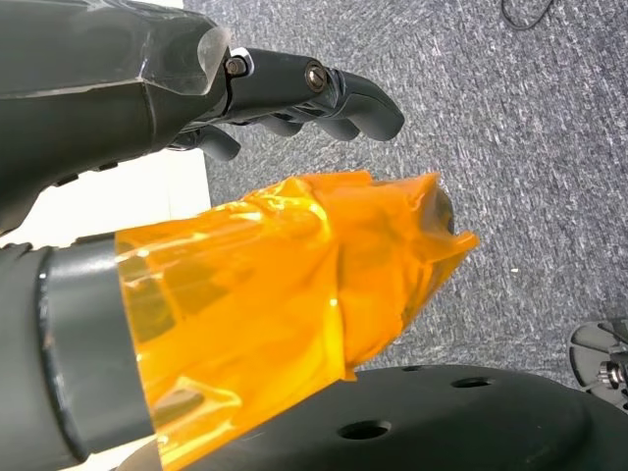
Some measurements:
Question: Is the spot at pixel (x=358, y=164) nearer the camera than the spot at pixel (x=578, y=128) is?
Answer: nope

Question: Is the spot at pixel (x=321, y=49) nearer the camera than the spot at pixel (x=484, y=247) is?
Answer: nope

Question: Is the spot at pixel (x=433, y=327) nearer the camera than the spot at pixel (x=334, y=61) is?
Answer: yep

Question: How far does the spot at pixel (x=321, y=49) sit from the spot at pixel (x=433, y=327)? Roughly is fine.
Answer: approx 485 mm

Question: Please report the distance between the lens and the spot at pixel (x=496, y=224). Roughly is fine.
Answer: The spot at pixel (x=496, y=224) sits about 516 mm away.

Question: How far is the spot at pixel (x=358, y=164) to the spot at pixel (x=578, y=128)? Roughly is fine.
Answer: approx 293 mm

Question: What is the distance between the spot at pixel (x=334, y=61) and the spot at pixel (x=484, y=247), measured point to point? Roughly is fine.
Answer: It's about 391 mm.

